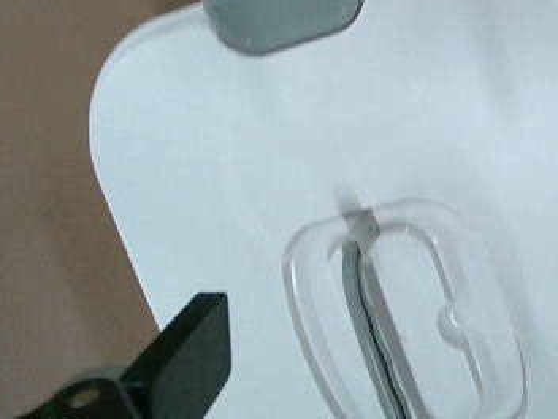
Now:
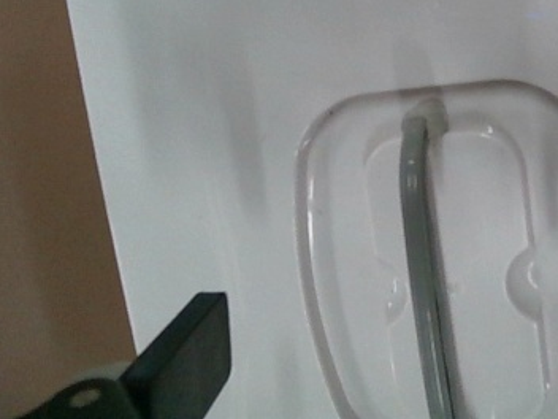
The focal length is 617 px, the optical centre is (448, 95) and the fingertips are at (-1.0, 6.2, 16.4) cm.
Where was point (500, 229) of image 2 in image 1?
[426, 293]
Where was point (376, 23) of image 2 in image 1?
[317, 172]
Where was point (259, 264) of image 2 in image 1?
[266, 336]
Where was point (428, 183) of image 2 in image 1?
[372, 270]
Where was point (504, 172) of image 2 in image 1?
[422, 257]
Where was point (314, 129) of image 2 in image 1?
[290, 244]
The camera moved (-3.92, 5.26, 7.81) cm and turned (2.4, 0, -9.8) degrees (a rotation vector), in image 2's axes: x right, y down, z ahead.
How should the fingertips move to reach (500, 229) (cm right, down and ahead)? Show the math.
Match in image 1: (426, 293)
Lens distortion: small
Without the rotation = (426, 293) rotated by (-2.4, 0, 9.8) degrees = (390, 315)
Disparity in x = 390 - 500 = -110 px
Pixels from centre = 390 - 448 = -58 px
Depth = (focal length · move right - pixels from centre · move ahead) / disparity = (617 · (-3.92) - (-58) · 7.81) / (-110) = (-2418.64 - (-452.98)) / (-110) = -1965.66 / (-110) = 17.9 cm
Right of the camera = (x - centre x) · depth / focal length = (500 - 448) · 17.9 / 617 = 1.5 cm
Down from the camera = (y - centre y) · depth / focal length = (229 - 95) · 17.9 / 617 = 3.9 cm
From the fingertips = (right, down, depth) - fingertips = (1.5, 3.9, 17.9) - (-1.0, 6.2, 16.4) = (2.5, -2.3, 1.5) cm
If I closed now, would that point be between the fingertips? no
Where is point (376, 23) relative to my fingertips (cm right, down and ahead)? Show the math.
Match in image 1: (317, 172)
Lens distortion: small
Without the rotation = (317, 172) rotated by (-2.4, 0, 9.8) degrees = (303, 175)
Disparity in y = 175 - 23 = 152 px
Pixels from centre = 175 - 95 = 80 px
Depth = (focal length · move down - pixels from centre · move ahead) / disparity = (617 · 5.26 - 80 · 7.81) / 152 = (3245.42 - 624.8) / 152 = 2620.62 / 152 = 17.2 cm
Right of the camera = (x - centre x) · depth / focal length = (376 - 448) · 17.2 / 617 = -2.0 cm
Down from the camera = (y - centre y) · depth / focal length = (23 - 95) · 17.2 / 617 = -2.0 cm
From the fingertips = (right, down, depth) - fingertips = (-2.0, -2.0, 17.2) - (-1.0, 6.2, 16.4) = (-1.0, -8.2, 0.8) cm
If I closed now, would that point be between the fingertips? no
